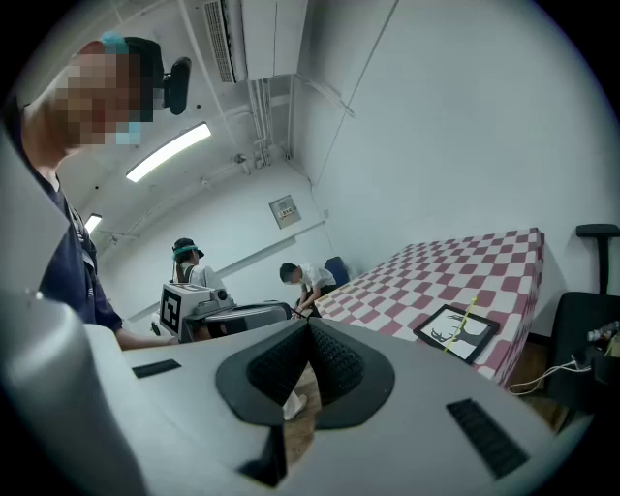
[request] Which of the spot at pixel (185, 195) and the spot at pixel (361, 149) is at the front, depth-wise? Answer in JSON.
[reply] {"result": "spot at pixel (361, 149)"}
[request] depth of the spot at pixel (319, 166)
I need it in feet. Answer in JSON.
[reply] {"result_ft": 7.1}
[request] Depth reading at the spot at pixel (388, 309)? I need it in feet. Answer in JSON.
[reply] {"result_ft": 1.8}
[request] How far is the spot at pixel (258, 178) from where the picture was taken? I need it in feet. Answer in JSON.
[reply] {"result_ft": 9.0}
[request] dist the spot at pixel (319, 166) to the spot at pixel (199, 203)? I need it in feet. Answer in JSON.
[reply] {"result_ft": 8.1}
